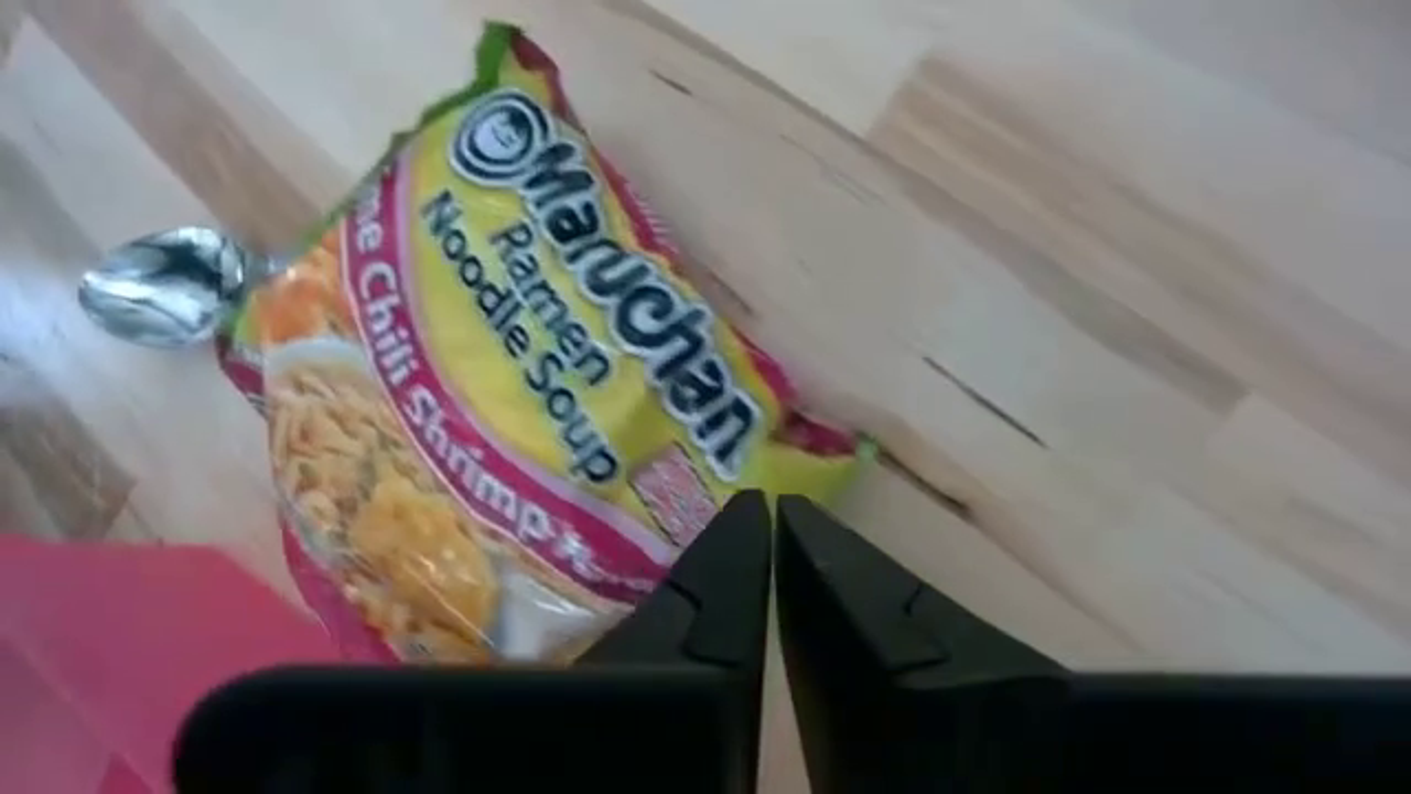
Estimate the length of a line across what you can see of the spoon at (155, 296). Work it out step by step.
Physical size ≈ 4.6 cm
Opposite edges: (116, 337), (218, 234)
Size in pixels = √((218 - 116)² + (337 - 234)²) = 145 px
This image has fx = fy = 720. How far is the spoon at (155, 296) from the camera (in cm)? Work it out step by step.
Depth = focal length · physical size / size in pixels = 720 · 4.6 / 145 = 22.8 cm
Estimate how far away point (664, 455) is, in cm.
13.5
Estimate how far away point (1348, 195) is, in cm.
12.8
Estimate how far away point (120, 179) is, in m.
0.26
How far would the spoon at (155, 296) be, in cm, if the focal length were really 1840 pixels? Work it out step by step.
Depth = focal length · physical size / size in pixels = 1840 · 4.6 / 145 = 58.4 cm
